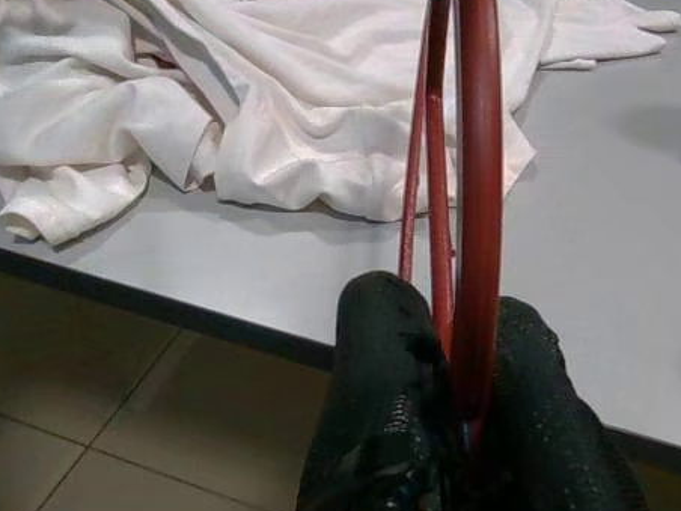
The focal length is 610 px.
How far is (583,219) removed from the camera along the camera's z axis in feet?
1.049

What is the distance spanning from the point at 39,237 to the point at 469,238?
25.6cm

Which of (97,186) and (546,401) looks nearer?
(546,401)

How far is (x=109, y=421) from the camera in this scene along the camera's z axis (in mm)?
1010

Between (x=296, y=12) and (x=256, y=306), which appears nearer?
(x=256, y=306)

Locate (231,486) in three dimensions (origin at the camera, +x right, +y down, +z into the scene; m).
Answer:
(-0.162, 0.344, 0.929)

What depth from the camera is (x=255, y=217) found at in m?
0.300

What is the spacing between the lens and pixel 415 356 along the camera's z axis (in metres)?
0.068

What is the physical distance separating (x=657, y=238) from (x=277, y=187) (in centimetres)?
19.8

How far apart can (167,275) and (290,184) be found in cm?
7.1

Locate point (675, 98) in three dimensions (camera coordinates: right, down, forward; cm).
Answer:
(25.6, -12.0, 45.1)

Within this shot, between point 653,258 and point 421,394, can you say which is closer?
point 421,394

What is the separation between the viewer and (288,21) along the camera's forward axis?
15.88 inches

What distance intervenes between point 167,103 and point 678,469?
0.895ft

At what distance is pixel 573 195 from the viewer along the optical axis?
1.107 feet

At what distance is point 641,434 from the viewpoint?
0.717ft

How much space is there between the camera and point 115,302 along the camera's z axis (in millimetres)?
270
